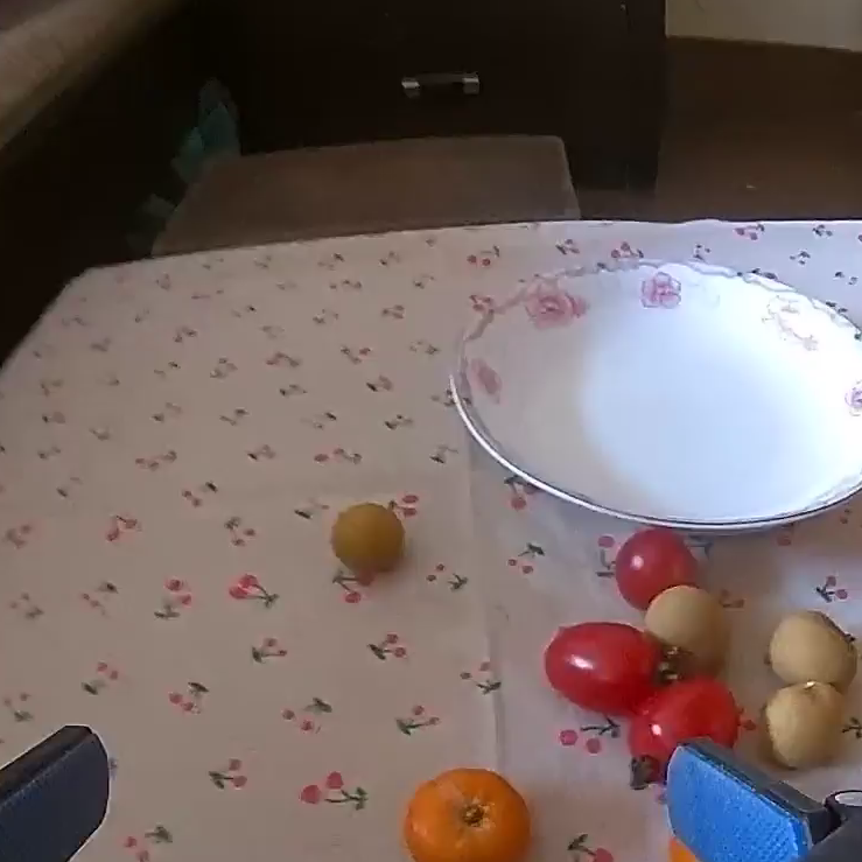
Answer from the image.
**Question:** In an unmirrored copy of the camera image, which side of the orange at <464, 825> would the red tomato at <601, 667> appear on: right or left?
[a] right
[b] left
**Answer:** a

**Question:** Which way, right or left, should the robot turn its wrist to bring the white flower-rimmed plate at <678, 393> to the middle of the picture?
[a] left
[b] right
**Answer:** b

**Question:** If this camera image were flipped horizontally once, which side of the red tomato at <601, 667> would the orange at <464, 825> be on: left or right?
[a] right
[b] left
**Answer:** a

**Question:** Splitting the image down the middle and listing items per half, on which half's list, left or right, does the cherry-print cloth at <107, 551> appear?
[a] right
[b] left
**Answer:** b

